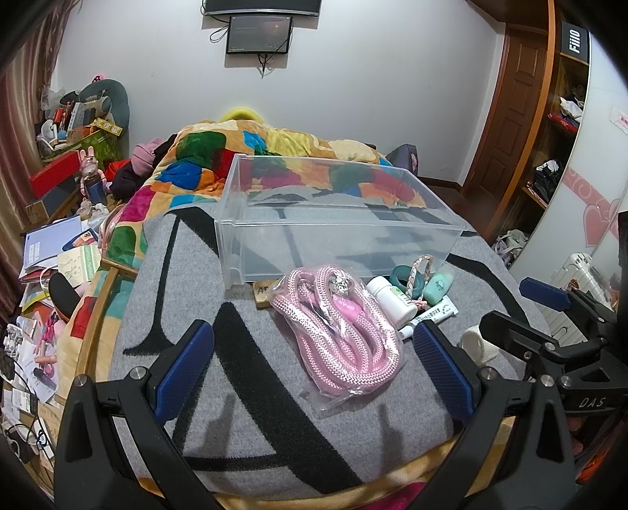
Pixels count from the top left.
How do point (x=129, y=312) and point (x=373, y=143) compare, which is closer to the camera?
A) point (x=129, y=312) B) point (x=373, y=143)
A
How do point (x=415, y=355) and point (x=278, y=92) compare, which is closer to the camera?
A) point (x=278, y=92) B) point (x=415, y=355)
B
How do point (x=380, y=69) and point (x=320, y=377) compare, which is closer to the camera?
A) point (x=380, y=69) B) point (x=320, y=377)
B
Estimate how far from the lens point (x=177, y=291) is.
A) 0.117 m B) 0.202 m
B
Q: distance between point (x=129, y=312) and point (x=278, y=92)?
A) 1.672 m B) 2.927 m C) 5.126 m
A
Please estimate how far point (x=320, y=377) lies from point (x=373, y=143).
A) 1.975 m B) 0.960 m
A
